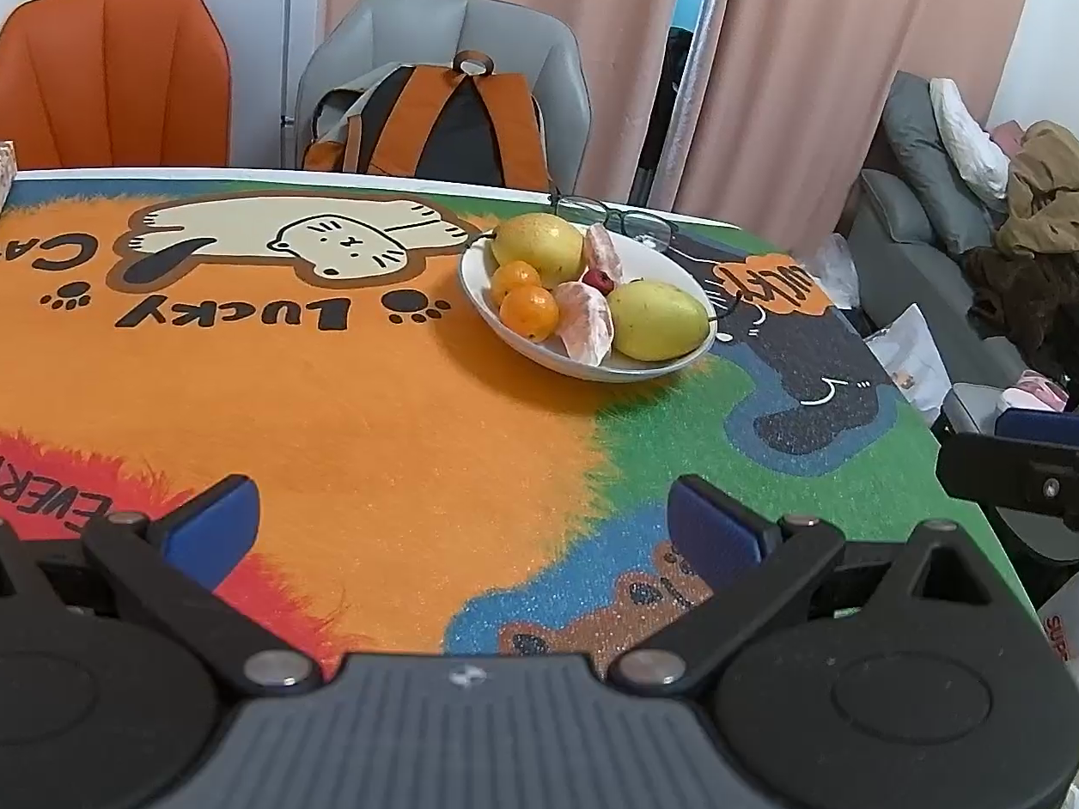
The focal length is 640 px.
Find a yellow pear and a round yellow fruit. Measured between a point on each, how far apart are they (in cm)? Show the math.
Yellow pear: pixel (657, 321), depth ~ 43.7 cm
Round yellow fruit: pixel (541, 240), depth ~ 49.7 cm
Offset in the image plane ~ 9.9 cm
Depth offset = 49.7 - 43.7 = 6.0 cm
Distance = sqrt(offset in the image plane**2 + depth offset**2) = sqrt(9.9**2 + 6.0**2) = 11.6 cm
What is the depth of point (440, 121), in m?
0.901
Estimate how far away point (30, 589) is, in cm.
6.6
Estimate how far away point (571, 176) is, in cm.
96.3
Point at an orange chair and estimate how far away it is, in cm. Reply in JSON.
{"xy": [107, 79], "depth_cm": 97.1}
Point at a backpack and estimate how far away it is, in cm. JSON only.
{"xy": [447, 118], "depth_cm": 90.5}
